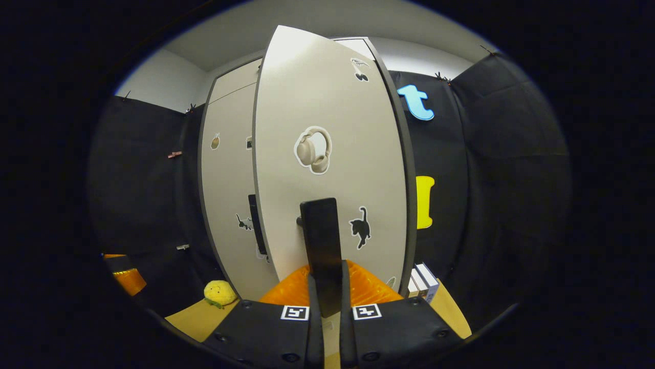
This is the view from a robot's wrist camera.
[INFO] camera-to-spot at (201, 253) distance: 22 inches.
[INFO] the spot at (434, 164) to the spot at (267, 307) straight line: 34 inches.
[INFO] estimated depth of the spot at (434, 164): 27 inches.
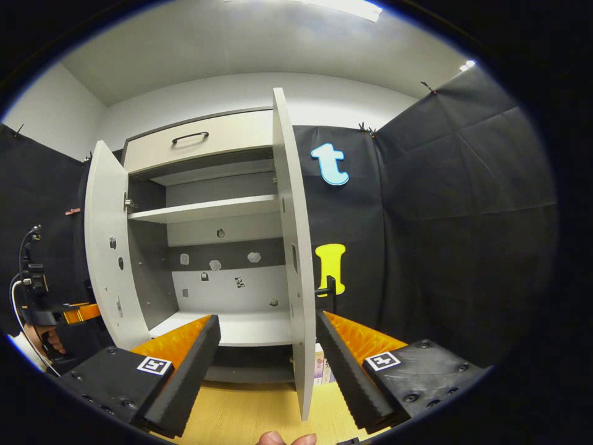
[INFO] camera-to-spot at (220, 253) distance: 28 inches.
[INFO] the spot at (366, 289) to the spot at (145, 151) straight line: 46 inches.
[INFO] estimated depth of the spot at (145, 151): 16 inches.
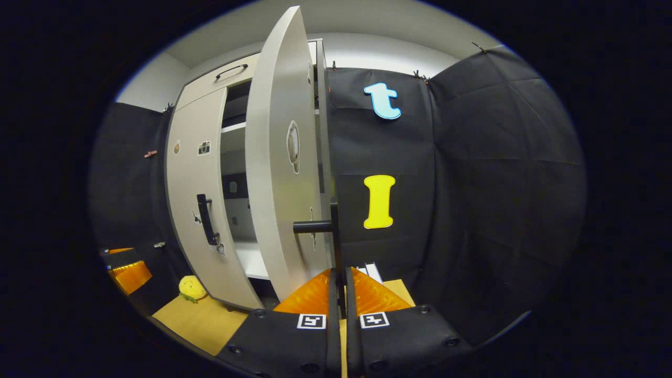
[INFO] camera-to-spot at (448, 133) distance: 26 inches.
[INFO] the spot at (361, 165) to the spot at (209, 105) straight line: 26 inches.
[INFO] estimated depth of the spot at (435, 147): 31 inches.
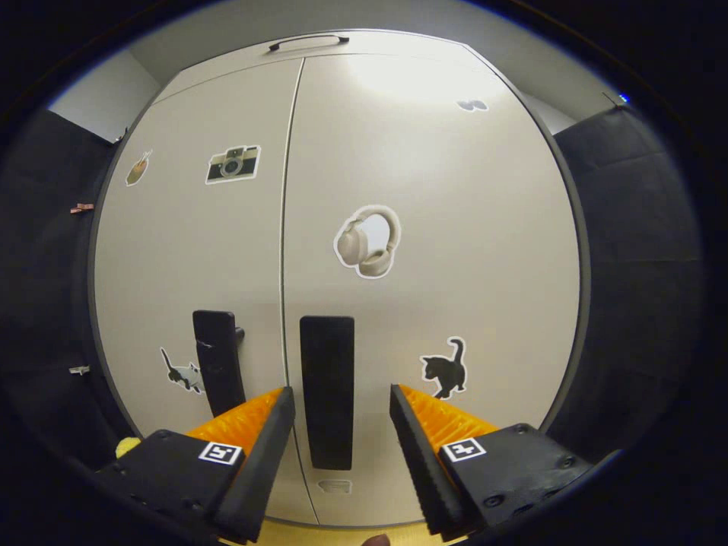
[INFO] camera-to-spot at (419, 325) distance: 6 inches.
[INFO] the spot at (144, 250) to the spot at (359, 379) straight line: 9 inches.
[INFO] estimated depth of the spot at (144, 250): 6 inches.
